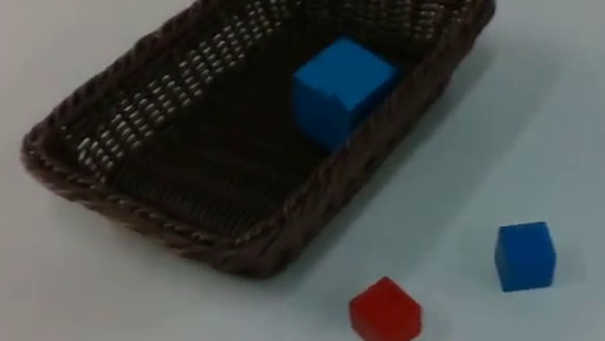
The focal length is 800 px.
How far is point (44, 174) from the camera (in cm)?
47.2
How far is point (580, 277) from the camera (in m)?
0.486
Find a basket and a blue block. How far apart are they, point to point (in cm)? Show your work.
Basket: at (180, 142), depth ~ 56.1 cm
Blue block: at (346, 80), depth ~ 51.3 cm
Difference across the image ~ 12.3 cm
Depth difference = 56.1 - 51.3 = 4.8 cm
Distance = sqrt(difference across the image**2 + depth difference**2) = sqrt(12.3**2 + 4.8**2) = 13.2 cm
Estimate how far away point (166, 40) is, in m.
0.551
